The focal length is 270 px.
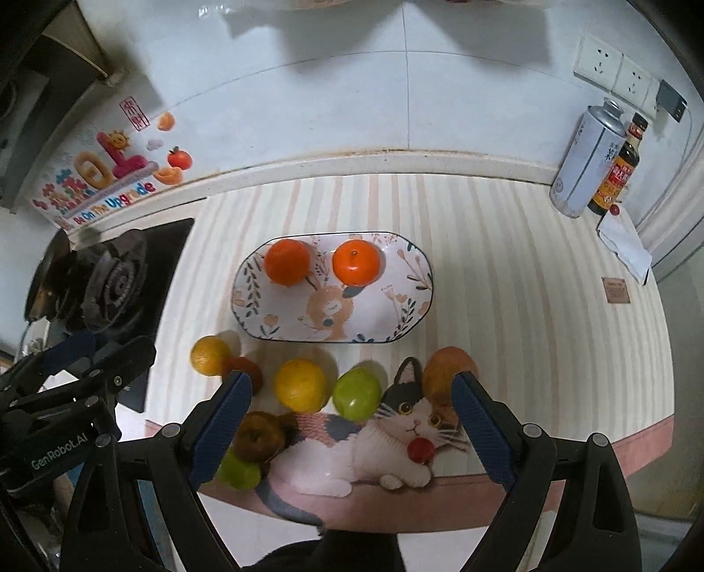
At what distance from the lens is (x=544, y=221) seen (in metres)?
0.378

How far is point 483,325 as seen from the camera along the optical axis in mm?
331

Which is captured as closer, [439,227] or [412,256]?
[412,256]

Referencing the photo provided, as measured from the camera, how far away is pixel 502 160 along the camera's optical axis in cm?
39.2

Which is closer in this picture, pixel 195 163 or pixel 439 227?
pixel 439 227

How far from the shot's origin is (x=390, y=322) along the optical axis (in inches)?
13.42

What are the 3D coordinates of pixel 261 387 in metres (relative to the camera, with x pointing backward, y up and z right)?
(-0.339, -0.119, -0.119)

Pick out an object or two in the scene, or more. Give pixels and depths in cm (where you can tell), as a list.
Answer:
- lemon (299,385): 28.0 cm
- sauce bottle (616,173)
- spray can (583,163)
- plate (412,303): 34.4 cm

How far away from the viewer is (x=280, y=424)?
0.318 m

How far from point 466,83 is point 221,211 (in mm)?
501

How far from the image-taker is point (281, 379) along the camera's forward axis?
0.286 metres

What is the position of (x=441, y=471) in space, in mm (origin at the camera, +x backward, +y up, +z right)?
(-268, -208, 110)

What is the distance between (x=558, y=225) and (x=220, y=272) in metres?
0.608

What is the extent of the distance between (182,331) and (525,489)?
479 millimetres

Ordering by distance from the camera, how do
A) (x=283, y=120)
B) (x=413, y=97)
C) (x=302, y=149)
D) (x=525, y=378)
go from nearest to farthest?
(x=525, y=378) → (x=413, y=97) → (x=283, y=120) → (x=302, y=149)

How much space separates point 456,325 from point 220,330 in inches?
13.51

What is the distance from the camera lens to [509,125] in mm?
325

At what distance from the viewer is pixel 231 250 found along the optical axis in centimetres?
44.3
